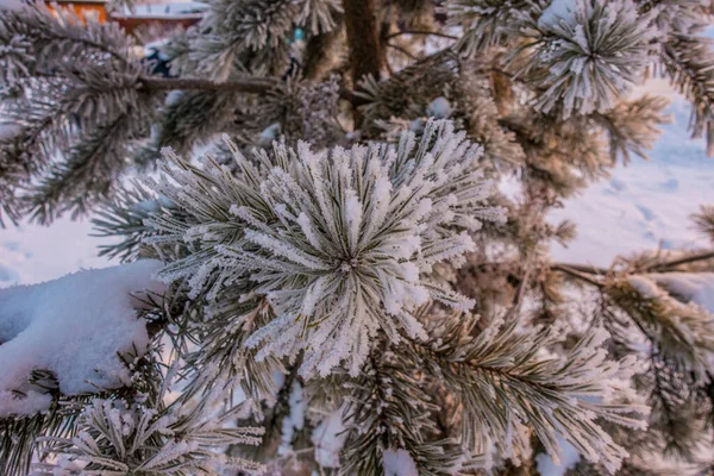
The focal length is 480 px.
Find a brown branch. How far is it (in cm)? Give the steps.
Pixel: (232, 86)
Edge pixels: (139, 81), (365, 100)
Apparent size = √((365 − 139)² + (100 − 81)²) = 227 px
Real size ≈ 16.0 cm
Distance from the camera = focal length × real size ÷ apparent size = 480 × 16.0 ÷ 227 = 33.8 cm
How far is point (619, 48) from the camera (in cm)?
20.4
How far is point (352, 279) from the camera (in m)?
0.148
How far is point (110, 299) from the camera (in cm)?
18.6
